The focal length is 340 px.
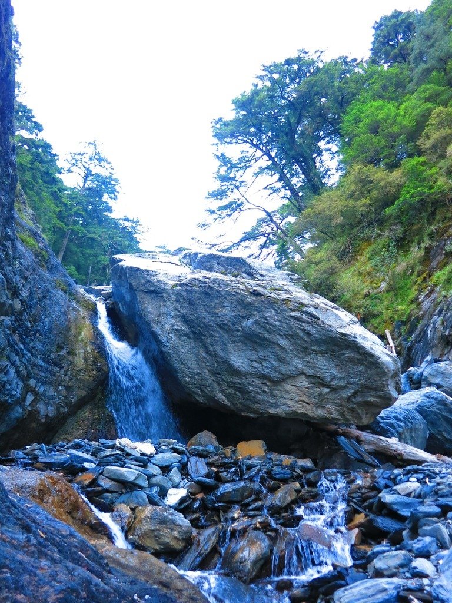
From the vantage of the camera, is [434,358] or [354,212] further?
[354,212]

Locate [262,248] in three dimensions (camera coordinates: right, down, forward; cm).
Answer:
(255, -371, 2419)

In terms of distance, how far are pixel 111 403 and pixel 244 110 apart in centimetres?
2211

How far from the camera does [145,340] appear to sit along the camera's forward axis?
10.5 meters

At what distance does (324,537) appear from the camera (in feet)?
15.1

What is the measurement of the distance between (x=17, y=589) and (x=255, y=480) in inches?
205

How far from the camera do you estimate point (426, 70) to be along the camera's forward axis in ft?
61.2

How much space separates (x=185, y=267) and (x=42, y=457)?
8295mm

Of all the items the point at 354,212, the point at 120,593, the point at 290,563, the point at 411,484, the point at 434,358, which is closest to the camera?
the point at 120,593

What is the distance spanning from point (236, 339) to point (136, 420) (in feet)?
12.8

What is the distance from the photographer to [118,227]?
28484 millimetres

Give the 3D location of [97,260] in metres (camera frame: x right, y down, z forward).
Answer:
(-8.73, -2.79, 23.44)

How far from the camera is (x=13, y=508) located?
201cm

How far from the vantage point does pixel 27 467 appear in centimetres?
500

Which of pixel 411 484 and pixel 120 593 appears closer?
pixel 120 593

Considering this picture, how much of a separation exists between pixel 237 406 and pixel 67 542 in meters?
6.35

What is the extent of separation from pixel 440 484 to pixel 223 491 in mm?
3331

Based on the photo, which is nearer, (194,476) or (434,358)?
(194,476)

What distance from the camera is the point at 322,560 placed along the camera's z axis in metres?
4.27

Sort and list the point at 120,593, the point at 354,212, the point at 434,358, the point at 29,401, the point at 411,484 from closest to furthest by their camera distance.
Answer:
the point at 120,593 → the point at 411,484 → the point at 29,401 → the point at 434,358 → the point at 354,212

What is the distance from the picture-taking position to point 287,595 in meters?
3.75

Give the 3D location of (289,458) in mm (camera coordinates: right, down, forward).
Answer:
(1373, 3372, 7391)

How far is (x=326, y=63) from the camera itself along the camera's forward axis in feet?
75.8
